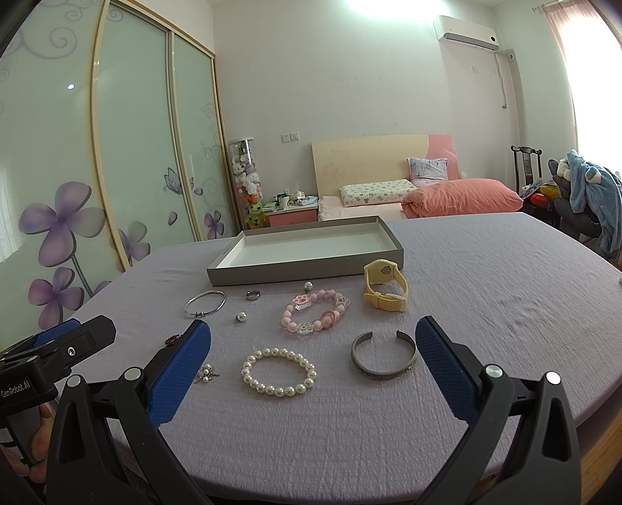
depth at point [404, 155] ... 7 feet
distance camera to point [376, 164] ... 7 feet
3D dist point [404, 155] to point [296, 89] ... 4 feet
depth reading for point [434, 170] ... 7 feet
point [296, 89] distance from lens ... 7 feet
